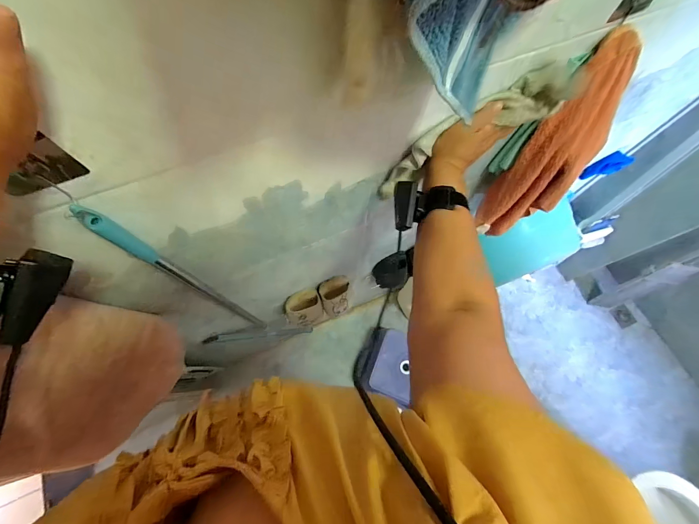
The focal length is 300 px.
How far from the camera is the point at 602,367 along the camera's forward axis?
1.374 metres

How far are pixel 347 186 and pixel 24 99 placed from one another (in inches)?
13.74

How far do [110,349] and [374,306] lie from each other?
3.491ft

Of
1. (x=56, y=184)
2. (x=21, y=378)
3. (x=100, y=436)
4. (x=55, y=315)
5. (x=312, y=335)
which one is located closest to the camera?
(x=56, y=184)

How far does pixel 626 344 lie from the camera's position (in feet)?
4.795

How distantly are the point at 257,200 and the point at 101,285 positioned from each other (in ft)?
0.846

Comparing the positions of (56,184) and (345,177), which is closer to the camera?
(56,184)

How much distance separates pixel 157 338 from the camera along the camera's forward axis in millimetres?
547

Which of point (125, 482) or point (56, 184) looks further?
point (56, 184)

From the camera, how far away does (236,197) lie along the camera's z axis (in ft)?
1.251

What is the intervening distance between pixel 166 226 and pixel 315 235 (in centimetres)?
26.4

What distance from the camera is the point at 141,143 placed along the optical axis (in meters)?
0.270

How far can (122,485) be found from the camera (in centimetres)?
21.0

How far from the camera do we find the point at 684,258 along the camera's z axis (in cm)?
122.0

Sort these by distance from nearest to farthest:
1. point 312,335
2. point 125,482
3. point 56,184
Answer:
point 125,482 → point 56,184 → point 312,335

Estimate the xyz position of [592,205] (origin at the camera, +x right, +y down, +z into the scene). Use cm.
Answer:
(109.3, -25.4, 135.8)

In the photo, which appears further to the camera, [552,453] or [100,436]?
[100,436]

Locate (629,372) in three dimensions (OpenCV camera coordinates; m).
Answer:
(1.296, 0.513, 1.400)

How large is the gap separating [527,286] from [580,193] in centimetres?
50.1

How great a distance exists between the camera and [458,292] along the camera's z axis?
14.17 inches

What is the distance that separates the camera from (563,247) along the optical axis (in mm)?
1130

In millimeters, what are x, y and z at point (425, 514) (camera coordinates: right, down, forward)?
(34, 115, 138)

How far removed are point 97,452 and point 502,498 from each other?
54.1 centimetres
